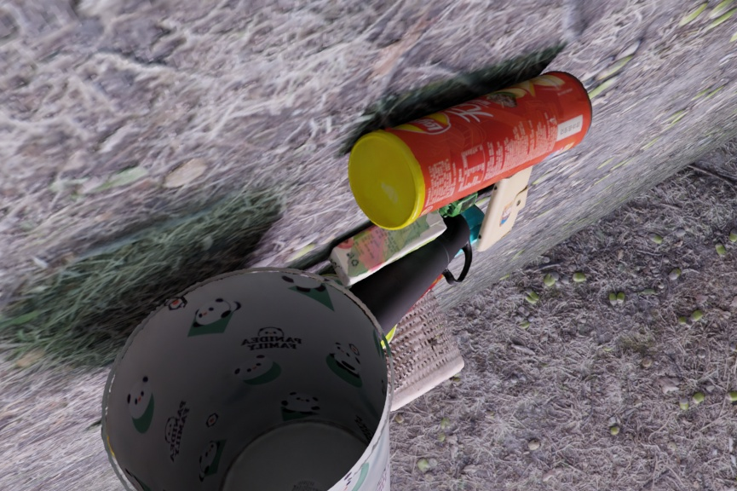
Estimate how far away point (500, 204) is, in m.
1.01
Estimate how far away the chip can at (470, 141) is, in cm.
61.0
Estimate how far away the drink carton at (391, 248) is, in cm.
84.7
